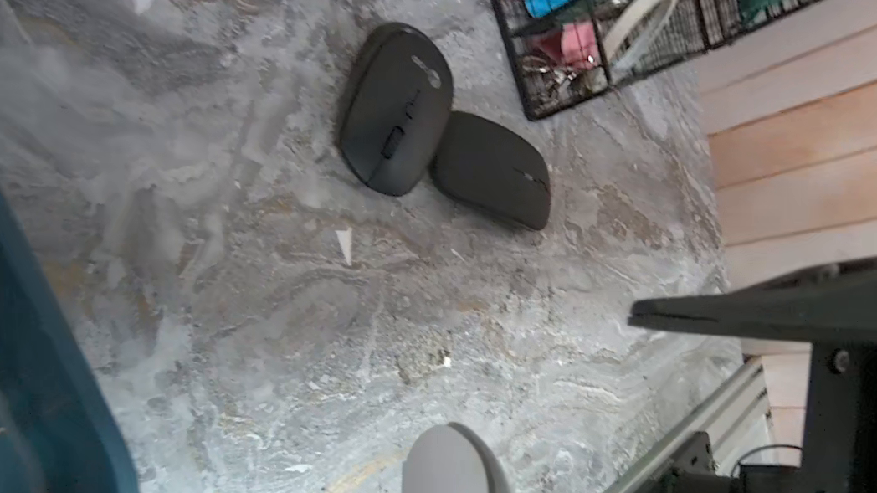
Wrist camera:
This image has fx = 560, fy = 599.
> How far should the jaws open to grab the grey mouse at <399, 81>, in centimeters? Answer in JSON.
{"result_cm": 5.7}
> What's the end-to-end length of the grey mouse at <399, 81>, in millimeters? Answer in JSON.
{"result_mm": 86}
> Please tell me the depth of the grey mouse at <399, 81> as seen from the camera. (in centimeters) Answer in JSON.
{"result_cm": 30.0}
